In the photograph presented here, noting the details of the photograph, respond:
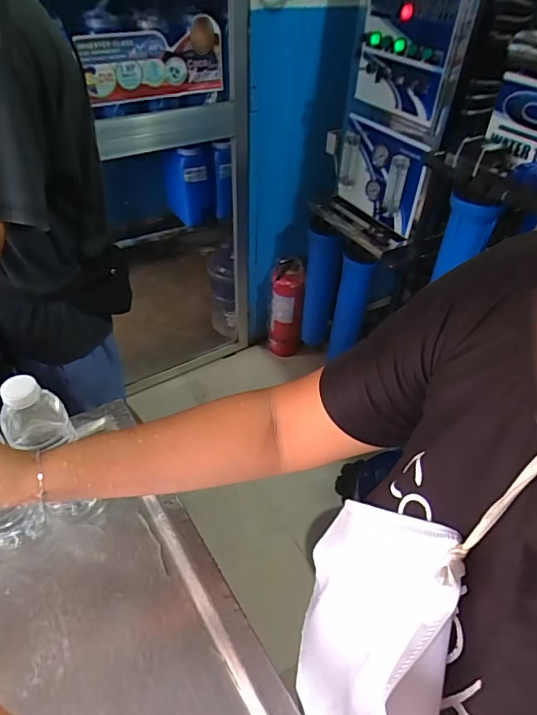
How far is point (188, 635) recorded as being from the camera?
46.5 centimetres

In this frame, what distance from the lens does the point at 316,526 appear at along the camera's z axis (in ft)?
4.897

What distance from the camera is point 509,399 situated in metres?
0.245

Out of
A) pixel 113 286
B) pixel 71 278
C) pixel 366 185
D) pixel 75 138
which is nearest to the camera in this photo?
pixel 75 138

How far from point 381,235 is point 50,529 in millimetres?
1261

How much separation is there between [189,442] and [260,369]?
5.322 ft

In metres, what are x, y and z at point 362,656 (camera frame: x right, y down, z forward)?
(0.061, 0.195, 0.299)

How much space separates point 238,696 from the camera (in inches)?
16.95

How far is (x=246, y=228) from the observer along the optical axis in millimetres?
1789

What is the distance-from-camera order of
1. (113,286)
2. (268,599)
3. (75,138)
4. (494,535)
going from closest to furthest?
(494,535), (75,138), (113,286), (268,599)

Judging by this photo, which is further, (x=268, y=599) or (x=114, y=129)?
(x=268, y=599)

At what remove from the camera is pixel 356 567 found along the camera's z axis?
0.325m

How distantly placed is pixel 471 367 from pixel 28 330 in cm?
80.7

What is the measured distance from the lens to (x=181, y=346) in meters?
2.149

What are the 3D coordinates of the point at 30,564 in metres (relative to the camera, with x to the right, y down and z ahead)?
(-0.265, 0.230, 0.513)

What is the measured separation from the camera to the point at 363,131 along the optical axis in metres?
1.430

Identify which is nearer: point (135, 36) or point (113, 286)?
point (113, 286)

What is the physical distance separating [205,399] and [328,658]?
1.643m

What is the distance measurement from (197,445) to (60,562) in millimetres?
255

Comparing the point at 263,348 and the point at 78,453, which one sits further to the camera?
the point at 263,348

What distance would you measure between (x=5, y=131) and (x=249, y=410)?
20.51 inches

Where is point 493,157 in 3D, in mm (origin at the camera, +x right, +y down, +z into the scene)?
(501, -446, 1024)

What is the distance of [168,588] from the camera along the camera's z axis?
498 millimetres
